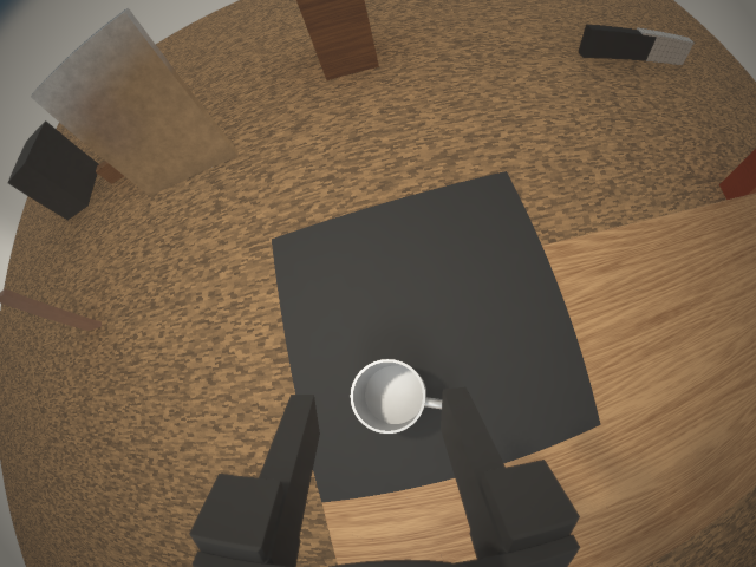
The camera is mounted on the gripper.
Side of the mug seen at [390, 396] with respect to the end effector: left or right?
Right

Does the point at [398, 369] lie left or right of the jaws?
Right

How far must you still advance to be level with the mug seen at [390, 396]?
25 cm

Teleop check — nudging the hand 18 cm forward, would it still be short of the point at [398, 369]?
Yes

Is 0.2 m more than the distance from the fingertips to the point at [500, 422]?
No

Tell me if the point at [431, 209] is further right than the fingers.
Yes

